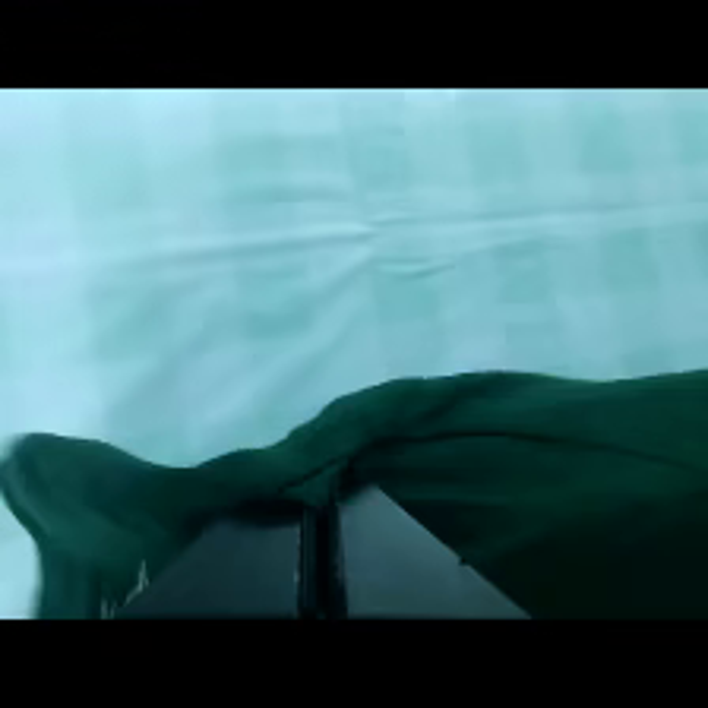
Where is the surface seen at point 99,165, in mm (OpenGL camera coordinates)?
(-124, 108, -409)

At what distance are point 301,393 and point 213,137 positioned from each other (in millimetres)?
153

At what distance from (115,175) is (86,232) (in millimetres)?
36

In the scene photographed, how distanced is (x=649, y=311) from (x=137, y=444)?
0.332 m

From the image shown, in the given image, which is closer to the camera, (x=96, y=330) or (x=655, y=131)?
(x=96, y=330)

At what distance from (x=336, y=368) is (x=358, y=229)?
8.5 centimetres

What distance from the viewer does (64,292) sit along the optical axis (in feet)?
1.293

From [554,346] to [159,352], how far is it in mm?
239

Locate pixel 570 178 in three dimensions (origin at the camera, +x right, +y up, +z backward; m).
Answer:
(0.156, 0.122, -0.492)

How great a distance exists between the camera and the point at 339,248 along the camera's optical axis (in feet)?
1.448

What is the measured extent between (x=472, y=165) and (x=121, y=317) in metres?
0.234

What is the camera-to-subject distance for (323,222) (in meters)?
0.441

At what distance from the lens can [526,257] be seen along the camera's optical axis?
1.555 feet

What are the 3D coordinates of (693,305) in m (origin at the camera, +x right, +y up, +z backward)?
(0.241, 0.041, -0.504)

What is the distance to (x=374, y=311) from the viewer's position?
44.1 centimetres

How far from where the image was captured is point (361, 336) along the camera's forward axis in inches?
17.16

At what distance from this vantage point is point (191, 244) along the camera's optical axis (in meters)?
0.416

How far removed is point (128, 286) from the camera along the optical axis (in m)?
0.403

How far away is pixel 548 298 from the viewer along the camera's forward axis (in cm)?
47.3
